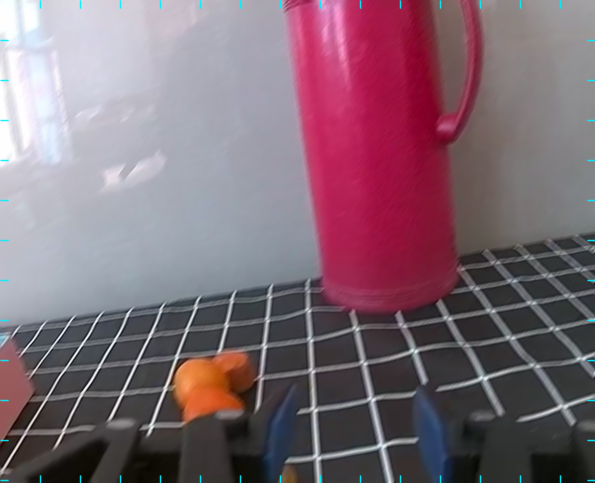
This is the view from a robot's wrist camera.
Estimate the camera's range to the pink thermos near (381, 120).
38.2 centimeters
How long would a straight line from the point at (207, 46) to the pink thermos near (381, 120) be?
20.9 centimeters
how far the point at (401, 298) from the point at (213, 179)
23.0 centimeters
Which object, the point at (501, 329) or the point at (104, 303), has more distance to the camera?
The point at (104, 303)
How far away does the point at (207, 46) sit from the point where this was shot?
47.1 centimeters
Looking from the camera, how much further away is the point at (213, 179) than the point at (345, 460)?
24.6 centimeters
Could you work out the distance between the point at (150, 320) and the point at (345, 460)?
29.1 centimeters
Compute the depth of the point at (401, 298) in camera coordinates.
41.8 centimeters
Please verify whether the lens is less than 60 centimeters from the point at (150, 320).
Yes
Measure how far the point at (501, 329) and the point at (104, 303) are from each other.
42.8 centimeters
